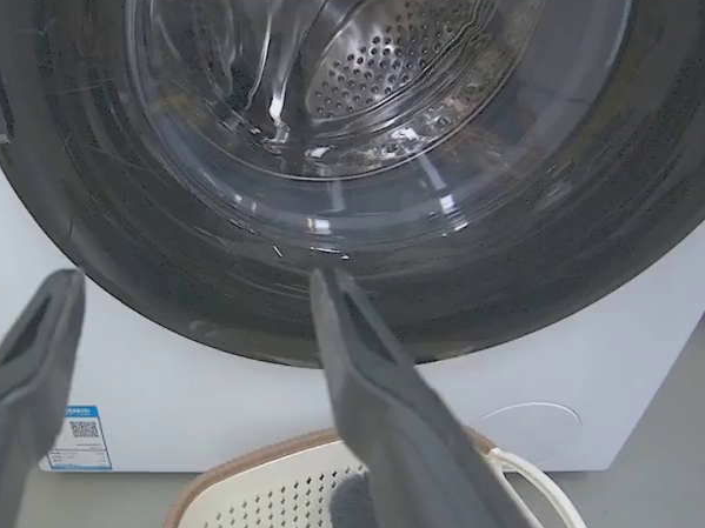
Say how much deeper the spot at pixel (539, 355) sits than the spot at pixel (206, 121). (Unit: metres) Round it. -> 0.15
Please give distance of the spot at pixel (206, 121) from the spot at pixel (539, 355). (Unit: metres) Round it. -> 0.35
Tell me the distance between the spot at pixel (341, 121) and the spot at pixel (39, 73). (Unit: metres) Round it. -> 0.22
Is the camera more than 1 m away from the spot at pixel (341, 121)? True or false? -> false
